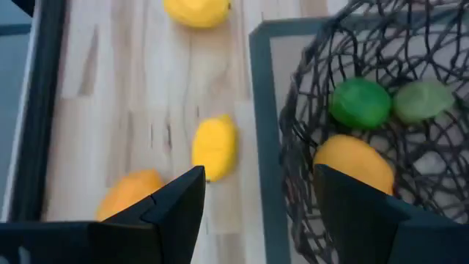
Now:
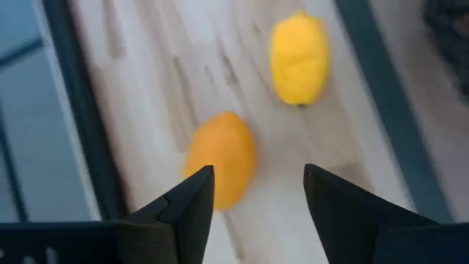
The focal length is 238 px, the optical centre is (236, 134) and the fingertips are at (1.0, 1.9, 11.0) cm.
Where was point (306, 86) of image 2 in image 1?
[211, 170]
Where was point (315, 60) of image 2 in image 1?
[222, 154]
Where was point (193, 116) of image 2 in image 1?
[127, 164]
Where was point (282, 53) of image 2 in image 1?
[201, 142]
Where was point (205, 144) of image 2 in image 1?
[123, 191]
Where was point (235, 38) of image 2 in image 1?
[180, 114]
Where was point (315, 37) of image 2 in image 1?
[227, 140]
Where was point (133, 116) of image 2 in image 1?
[77, 146]
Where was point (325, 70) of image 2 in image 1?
[228, 162]
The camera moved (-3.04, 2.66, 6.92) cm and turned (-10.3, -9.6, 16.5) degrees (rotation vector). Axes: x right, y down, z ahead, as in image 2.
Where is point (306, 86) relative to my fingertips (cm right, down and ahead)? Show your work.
In image 1: (211, 170)
Lens distortion: small
Corrected for the turn = (211, 170) rotated by (10.3, 9.6, -16.5) degrees = (256, 127)
Shift in x = 256 − 306 = -50 px
Pixels from centre = 256 − 236 = 20 px
Depth = (focal length × move right − pixels from centre × move ahead) ÷ shift = (238 × (-3.04) − 20 × 6.92) ÷ (-50) = (-723.52 − 138.4) ÷ (-50) = -861.92 ÷ (-50) = 17.2 cm
Right of the camera = (x − centre x) × depth ÷ focal length = (306 − 236) × 17.2 ÷ 238 = 5.1 cm
Down from the camera = (y − centre y) × depth ÷ focal length = (86 − 134) × 17.2 ÷ 238 = -3.5 cm
From the fingertips = (right, down, depth) − fingertips = (5.1, -3.5, 17.2) − (1.0, 1.9, 11.0) = (4.1, -5.4, 6.2) cm
Between the fingers? no
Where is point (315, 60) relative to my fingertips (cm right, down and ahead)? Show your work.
In image 1: (222, 154)
Lens distortion: small
Corrected for the turn = (222, 154) rotated by (10.3, 9.6, -16.5) degrees = (262, 109)
Shift in x = 262 − 315 = -53 px
Pixels from centre = 262 − 236 = 26 px
Depth = (focal length × move right − pixels from centre × move ahead) ÷ shift = (238 × (-3.04) − 26 × 6.92) ÷ (-53) = (-723.52 − 179.92) ÷ (-53) = -903.44 ÷ (-53) = 17.0 cm
Right of the camera = (x − centre x) × depth ÷ focal length = (315 − 236) × 17.0 ÷ 238 = 5.6 cm
Down from the camera = (y − centre y) × depth ÷ focal length = (60 − 134) × 17.0 ÷ 238 = -5.3 cm
From the fingertips = (right, down, depth) − fingertips = (5.6, -5.3, 17.0) − (1.0, 1.9, 11.0) = (4.6, -7.2, 6.0) cm
Between the fingers? no
